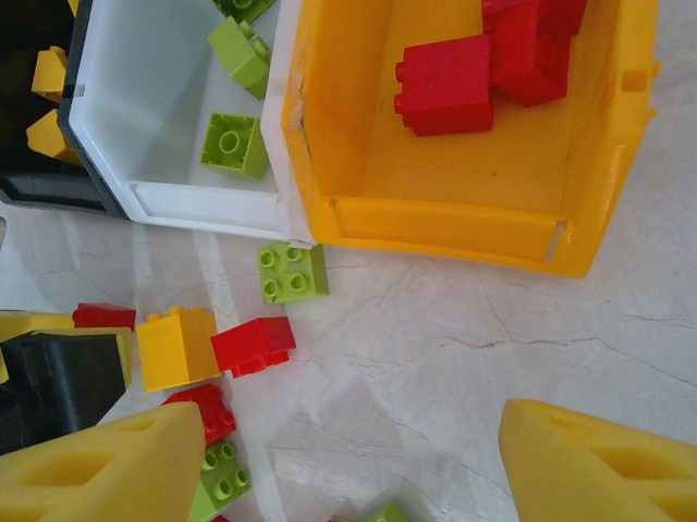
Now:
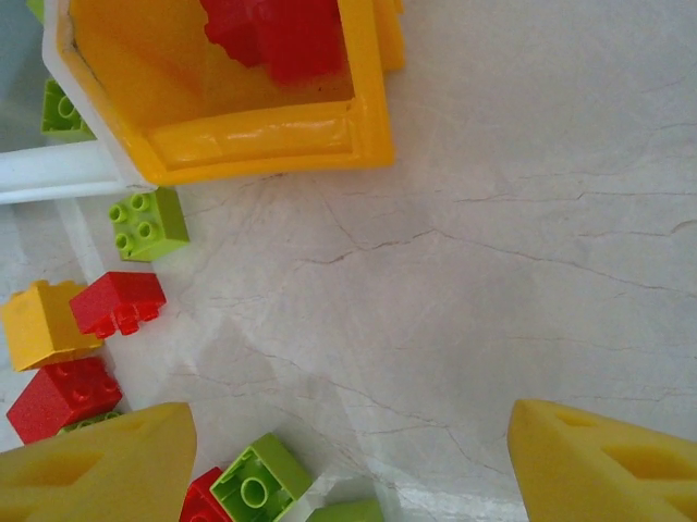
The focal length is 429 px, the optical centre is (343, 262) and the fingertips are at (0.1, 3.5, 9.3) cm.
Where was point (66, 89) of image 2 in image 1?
[271, 152]
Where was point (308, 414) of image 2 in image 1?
[433, 490]
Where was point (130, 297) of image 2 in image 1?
[273, 345]
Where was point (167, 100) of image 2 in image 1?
[346, 165]
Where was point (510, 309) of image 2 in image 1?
[666, 435]
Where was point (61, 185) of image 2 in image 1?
[219, 223]
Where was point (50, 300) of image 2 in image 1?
[188, 329]
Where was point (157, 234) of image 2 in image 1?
[307, 287]
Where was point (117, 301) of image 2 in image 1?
[263, 348]
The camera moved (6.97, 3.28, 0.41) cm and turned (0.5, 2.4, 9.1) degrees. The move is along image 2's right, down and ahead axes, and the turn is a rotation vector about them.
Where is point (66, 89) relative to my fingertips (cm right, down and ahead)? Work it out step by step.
In image 1: (271, 152)
Lens distortion: small
Corrected for the turn = (271, 152) rotated by (-0.5, -2.4, -9.1) degrees = (236, 169)
Shift in x = 236 - 66 = 170 px
Pixels from centre = 236 - 343 = -107 px
Depth = (focal length * move right - pixels from centre * move ahead) / shift = (429 * 6.97 - (-107) * 0.41) / 170 = (2990.13 - (-43.87)) / 170 = 3034 / 170 = 17.8 cm
Right of the camera: about -11.6 cm
Down from the camera: about -7.3 cm
From the fingertips = (right, down, depth) - fingertips = (-11.6, -7.3, 17.8) - (0.1, 3.5, 9.3) = (-11.7, -10.8, 8.5) cm
Would the fingertips close on that exact spot? no
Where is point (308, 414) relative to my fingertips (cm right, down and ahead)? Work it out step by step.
In image 1: (433, 490)
Lens distortion: small
Corrected for the turn = (433, 490) rotated by (-0.5, -2.4, -9.1) degrees = (450, 477)
Shift in x = 450 - 308 = 142 px
Pixels from centre = 450 - 343 = 107 px
Depth = (focal length * move right - pixels from centre * move ahead) / shift = (429 * 6.97 - 107 * 0.41) / 142 = (2990.13 - 43.87) / 142 = 2946.26 / 142 = 20.7 cm
Right of the camera = (x - centre x) * depth / focal length = (308 - 343) * 20.7 / 429 = -1.7 cm
Down from the camera = (y - centre y) * depth / focal length = (414 - 262) * 20.7 / 429 = 7.3 cm
From the fingertips = (right, down, depth) - fingertips = (-1.7, 7.3, 20.7) - (0.1, 3.5, 9.3) = (-1.8, 3.8, 11.4) cm
Would the fingertips close on that exact spot? no
